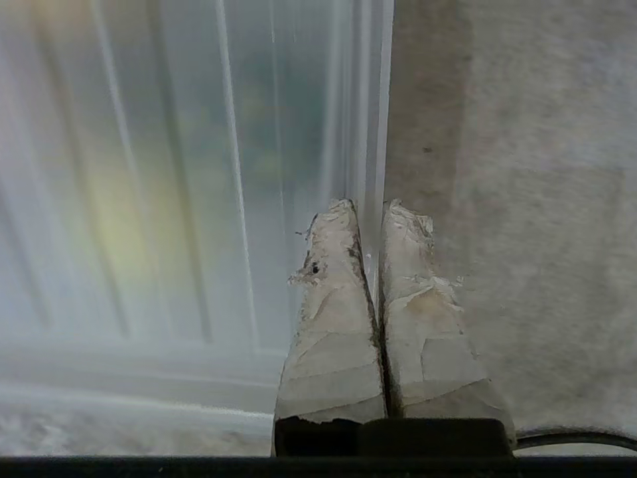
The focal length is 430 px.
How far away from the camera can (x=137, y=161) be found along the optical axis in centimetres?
21.9

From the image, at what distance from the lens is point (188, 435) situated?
314 millimetres

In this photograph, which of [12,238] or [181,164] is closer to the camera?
[181,164]

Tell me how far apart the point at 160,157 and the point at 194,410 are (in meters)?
0.180

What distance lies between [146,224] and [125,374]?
122 mm

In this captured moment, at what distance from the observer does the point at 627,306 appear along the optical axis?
216 mm

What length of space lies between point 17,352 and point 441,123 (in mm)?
316

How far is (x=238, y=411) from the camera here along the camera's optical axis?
0.947ft

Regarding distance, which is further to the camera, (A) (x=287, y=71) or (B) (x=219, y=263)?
(B) (x=219, y=263)

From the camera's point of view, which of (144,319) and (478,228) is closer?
(478,228)

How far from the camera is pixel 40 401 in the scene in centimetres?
32.5

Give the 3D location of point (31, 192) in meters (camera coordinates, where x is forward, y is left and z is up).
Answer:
(0.237, 0.156, 0.025)

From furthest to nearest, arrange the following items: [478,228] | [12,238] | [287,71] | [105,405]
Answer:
[105,405] → [12,238] → [478,228] → [287,71]

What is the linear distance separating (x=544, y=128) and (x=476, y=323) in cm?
10.8

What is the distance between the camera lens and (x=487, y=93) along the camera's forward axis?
188mm

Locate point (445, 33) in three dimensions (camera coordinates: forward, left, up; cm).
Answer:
(18.0, -5.4, 8.7)

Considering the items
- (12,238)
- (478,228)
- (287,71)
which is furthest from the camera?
(12,238)

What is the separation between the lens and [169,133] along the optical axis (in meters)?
0.209

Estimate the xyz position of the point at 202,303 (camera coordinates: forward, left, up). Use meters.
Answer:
(0.256, 0.069, -0.038)

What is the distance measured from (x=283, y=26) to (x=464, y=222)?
124mm

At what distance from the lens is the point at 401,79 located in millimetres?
188

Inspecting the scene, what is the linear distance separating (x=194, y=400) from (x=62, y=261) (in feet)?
0.404

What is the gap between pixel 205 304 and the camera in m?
0.256
